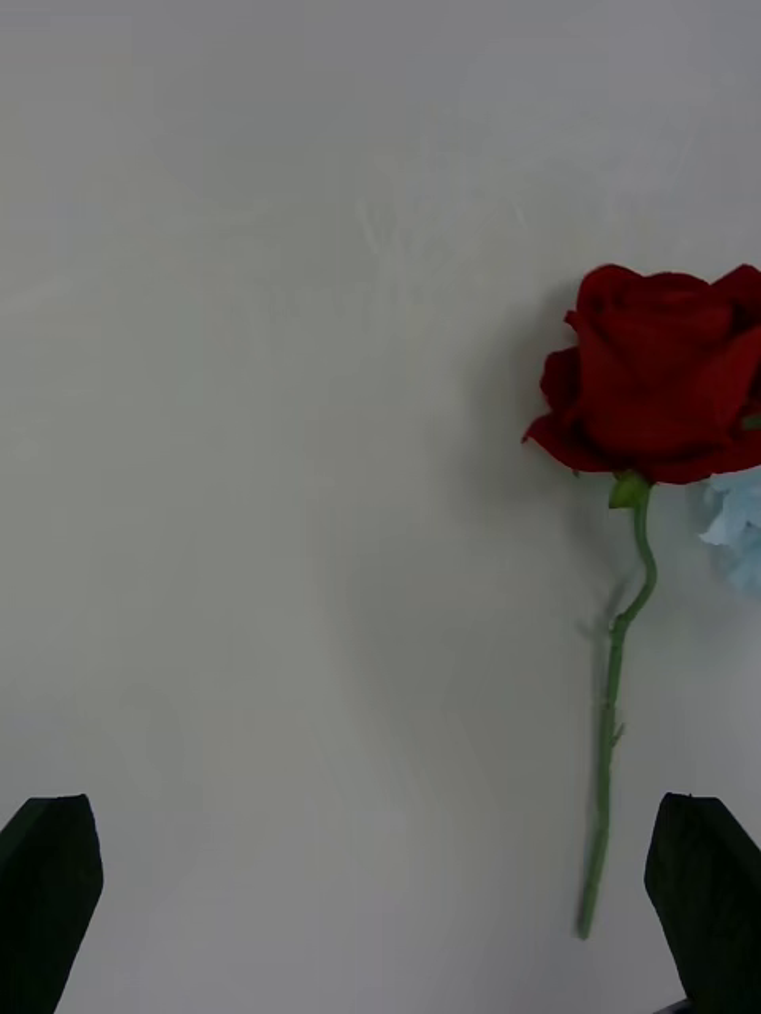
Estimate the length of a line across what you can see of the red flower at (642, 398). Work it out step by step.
Real size ≈ 7.1 cm
Opposite edges: (642, 474), (644, 276)
Size in the image = √((644 − 642)² + (474 − 276)²) = 198 px
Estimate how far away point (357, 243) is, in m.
0.230
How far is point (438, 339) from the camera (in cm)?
24.2
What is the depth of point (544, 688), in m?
0.281
